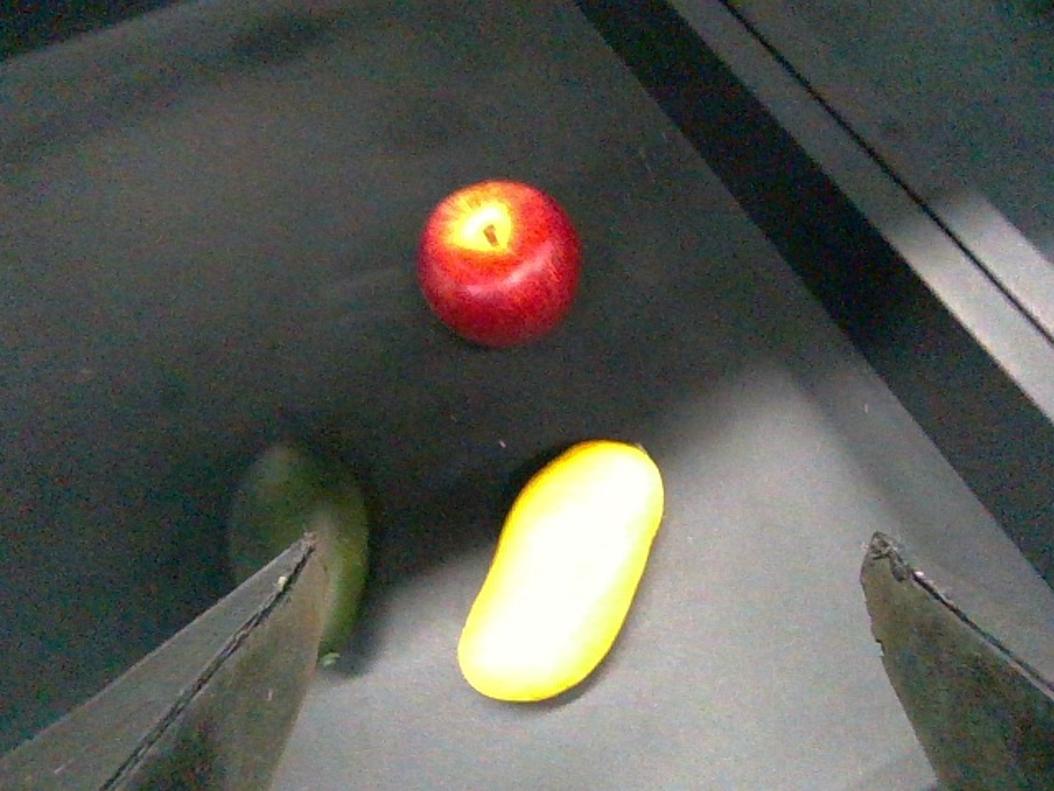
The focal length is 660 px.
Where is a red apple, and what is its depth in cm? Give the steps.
Position in the image: (496, 261)
Edge pixels: (499, 180), (499, 346)
Span in pixels = 346 − 180 = 166 px
True span ≈ 8.1 cm
Depth = focal length × true span ÷ span in pixels = 660 × 8.1 ÷ 166 = 32.2 cm
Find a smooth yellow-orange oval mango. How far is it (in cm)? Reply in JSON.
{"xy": [567, 567], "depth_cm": 26.1}
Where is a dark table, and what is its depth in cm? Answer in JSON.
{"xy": [167, 248], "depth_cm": 39.4}
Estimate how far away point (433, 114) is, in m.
0.423
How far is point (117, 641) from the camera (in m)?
0.301
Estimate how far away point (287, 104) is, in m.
0.436
